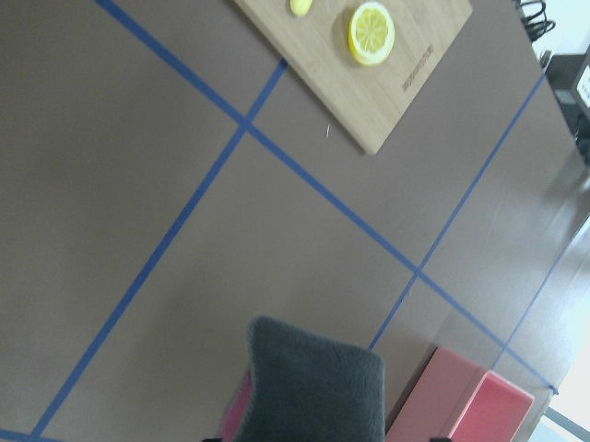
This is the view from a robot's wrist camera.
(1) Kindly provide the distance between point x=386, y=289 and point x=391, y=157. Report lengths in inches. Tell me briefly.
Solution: 8.3 inches or so.
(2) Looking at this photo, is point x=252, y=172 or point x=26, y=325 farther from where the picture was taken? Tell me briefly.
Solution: Probably point x=252, y=172.
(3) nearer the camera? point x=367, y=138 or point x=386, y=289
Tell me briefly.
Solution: The nearer one is point x=367, y=138.
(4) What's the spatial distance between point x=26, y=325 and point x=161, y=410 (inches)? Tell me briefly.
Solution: That's roughly 7.6 inches.
